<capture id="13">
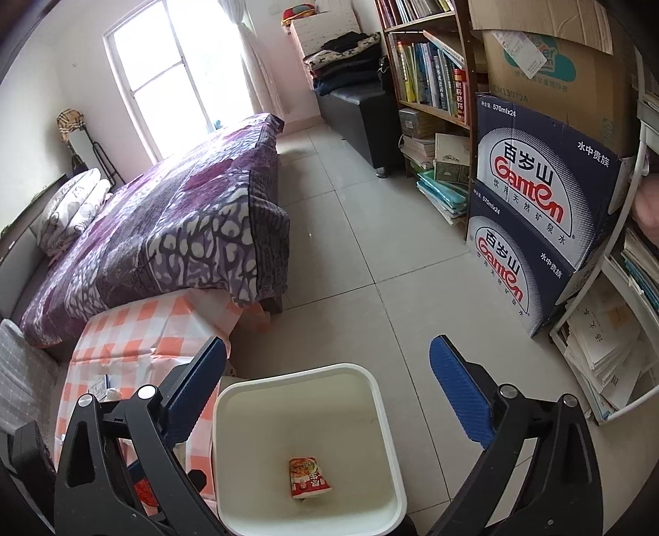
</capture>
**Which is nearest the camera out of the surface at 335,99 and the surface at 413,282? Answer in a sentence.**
Weighing the surface at 335,99 against the surface at 413,282 for camera distance, the nearer is the surface at 413,282.

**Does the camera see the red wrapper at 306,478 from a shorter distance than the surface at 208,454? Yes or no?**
No.

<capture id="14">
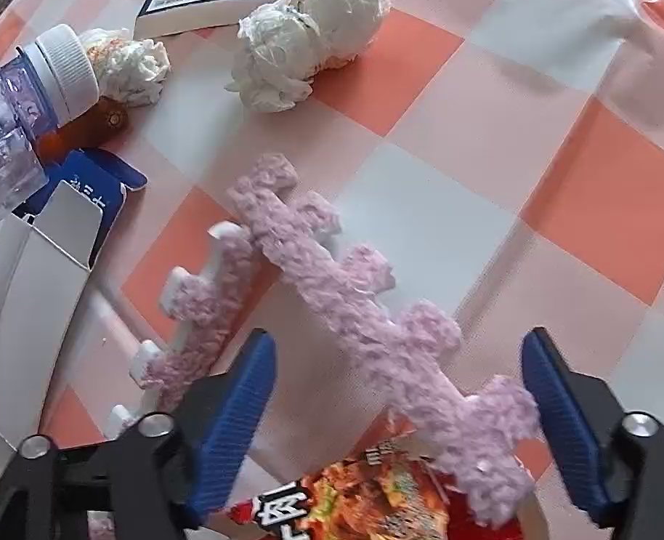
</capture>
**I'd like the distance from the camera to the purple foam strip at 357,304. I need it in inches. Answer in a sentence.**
Along the camera's viewing axis, the purple foam strip at 357,304 is 5 inches out.

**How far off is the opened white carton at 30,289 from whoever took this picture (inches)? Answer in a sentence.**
The opened white carton at 30,289 appears at a camera distance of 7 inches.

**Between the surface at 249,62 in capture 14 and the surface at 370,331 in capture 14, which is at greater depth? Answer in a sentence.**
Comparing the surface at 249,62 in capture 14 with the surface at 370,331 in capture 14, the object at greater depth is the surface at 249,62 in capture 14.

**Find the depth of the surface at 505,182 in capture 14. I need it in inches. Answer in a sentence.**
The z-distance from the camera to the surface at 505,182 in capture 14 is 6 inches.

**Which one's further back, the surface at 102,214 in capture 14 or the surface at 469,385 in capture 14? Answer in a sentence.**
Seen from the camera, of the surface at 102,214 in capture 14 and the surface at 469,385 in capture 14 the further one is the surface at 102,214 in capture 14.

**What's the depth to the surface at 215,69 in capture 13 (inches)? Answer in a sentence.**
The range from the camera to the surface at 215,69 in capture 13 is 65 inches.

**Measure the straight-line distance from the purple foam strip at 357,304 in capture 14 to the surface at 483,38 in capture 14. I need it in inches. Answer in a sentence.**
The direct distance between the purple foam strip at 357,304 in capture 14 and the surface at 483,38 in capture 14 works out to 5 inches.

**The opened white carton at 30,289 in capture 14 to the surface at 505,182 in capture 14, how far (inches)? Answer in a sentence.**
The direct distance between the opened white carton at 30,289 in capture 14 and the surface at 505,182 in capture 14 works out to 8 inches.

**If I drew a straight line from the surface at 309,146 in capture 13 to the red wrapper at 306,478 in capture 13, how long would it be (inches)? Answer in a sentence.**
The straight-line distance between the surface at 309,146 in capture 13 and the red wrapper at 306,478 in capture 13 is 75 inches.

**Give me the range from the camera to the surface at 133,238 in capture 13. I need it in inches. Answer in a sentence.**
The z-distance from the camera to the surface at 133,238 in capture 13 is 22 inches.

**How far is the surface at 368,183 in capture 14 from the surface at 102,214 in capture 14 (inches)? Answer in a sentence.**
Measured in 3D, the distance from the surface at 368,183 in capture 14 to the surface at 102,214 in capture 14 is 4 inches.

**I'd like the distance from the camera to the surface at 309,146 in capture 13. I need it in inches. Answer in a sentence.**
As far as I can tell, the surface at 309,146 in capture 13 is 68 inches from the camera.

